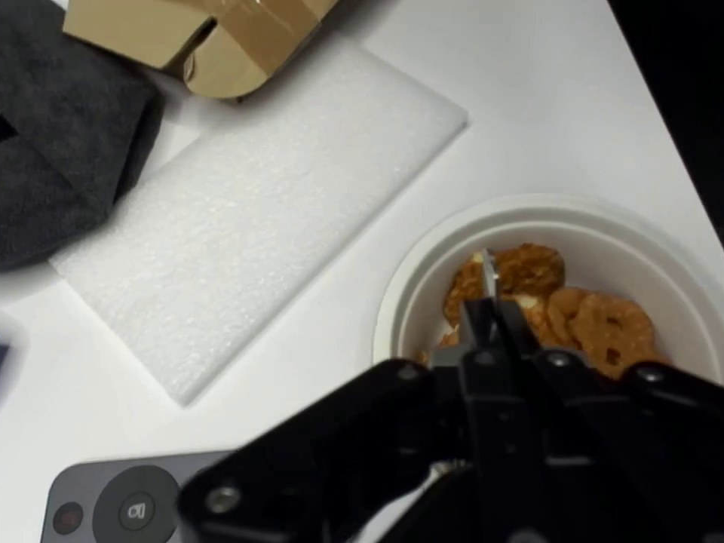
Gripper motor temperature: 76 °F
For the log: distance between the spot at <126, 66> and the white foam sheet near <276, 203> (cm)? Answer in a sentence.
Going straight from the spot at <126, 66> to the white foam sheet near <276, 203> covers 13.5 centimeters.
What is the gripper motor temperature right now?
76 °F
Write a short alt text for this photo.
A black gripper reaches over a white bowl of brown snacks on a white table.
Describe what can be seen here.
A black gripper is over a white bowl of brown snack pieces on a white surface, with a white foam sheet, a dark grey cloth, a piece of cardboard and a dark remote control nearby.
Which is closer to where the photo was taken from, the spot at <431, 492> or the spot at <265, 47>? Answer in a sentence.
In the comparison between the spot at <431, 492> and the spot at <265, 47>, the closer to the camera is the spot at <431, 492>.
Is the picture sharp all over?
No, it is a little soft overall, and something at the left edge is blurred.
